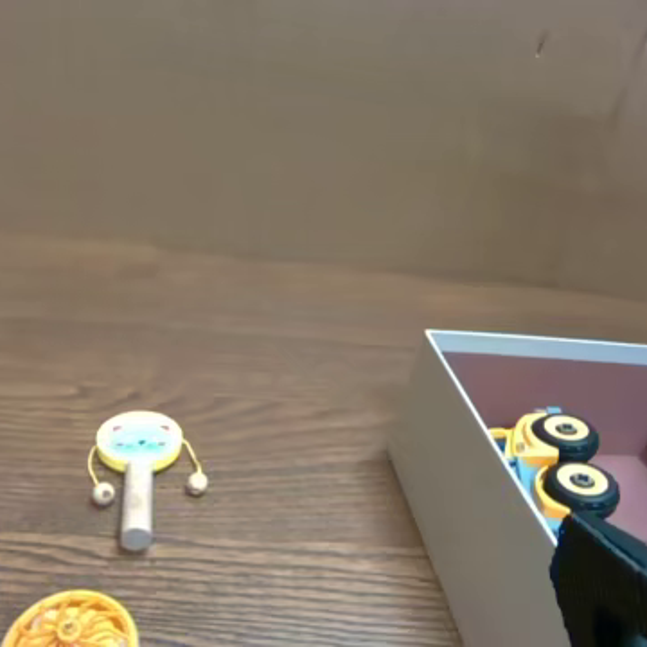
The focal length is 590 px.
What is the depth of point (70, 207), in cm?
58.6
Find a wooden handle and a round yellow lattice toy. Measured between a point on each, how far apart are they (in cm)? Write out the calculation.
Wooden handle: at (137, 475), depth ≈ 31.2 cm
Round yellow lattice toy: at (78, 619), depth ≈ 22.8 cm
Gap in the image plane ≈ 3.5 cm
Depth gap = 31.2 - 22.8 = 8.4 cm
Distance = sqrt(gap in the image plane^2 + depth gap^2) = sqrt(3.5^2 + 8.4^2) = 9.1 cm
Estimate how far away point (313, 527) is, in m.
0.32
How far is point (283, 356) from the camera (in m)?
0.46
